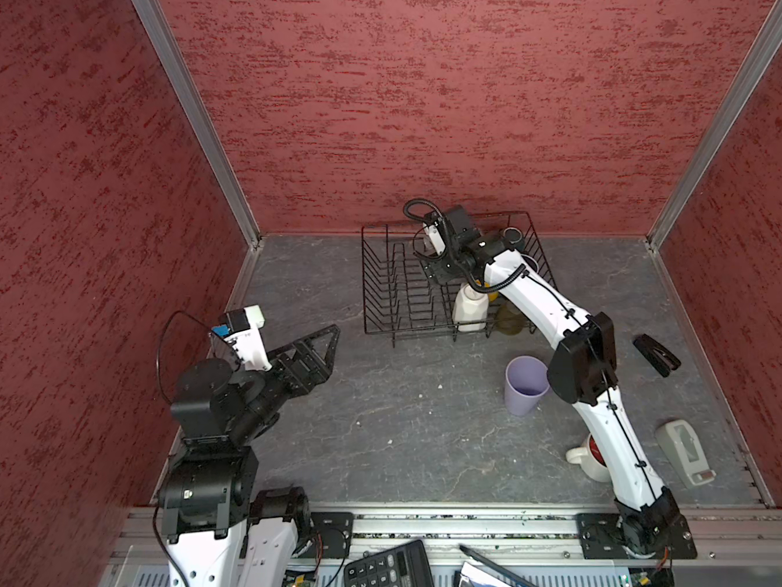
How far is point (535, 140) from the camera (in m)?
1.025
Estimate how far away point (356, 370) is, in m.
0.966
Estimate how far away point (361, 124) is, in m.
0.986
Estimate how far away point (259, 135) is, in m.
1.028
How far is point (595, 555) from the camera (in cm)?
73.4
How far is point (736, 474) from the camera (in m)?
0.834
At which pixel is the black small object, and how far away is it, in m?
(664, 363), 0.966 m
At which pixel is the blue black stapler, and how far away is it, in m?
(477, 576), 0.698 m
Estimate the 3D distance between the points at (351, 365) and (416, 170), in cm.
51.5
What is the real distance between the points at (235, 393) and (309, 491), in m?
0.438
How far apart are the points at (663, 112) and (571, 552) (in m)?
0.943
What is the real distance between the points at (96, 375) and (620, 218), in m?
1.262
